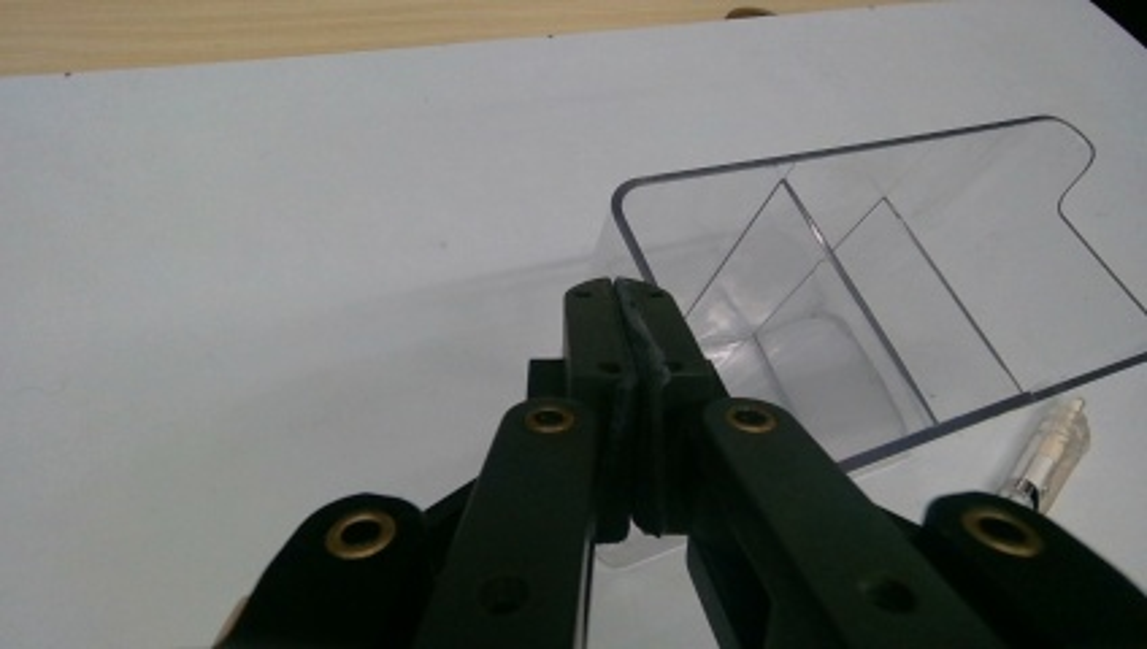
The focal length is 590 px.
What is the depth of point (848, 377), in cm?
22.1
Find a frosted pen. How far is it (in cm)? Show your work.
Pixel: (1061, 439)
Opposite edges: (1032, 441), (1073, 467)
Size in the image = sqrt((1073 - 1032)**2 + (467 - 441)**2) = 49 px
Actual size ~ 1.7 cm
Distance = focal length * actual size / size in the image = 590 * 1.7 / 49 = 20.5 cm
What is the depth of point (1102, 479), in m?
0.220
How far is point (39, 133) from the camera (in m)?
0.211
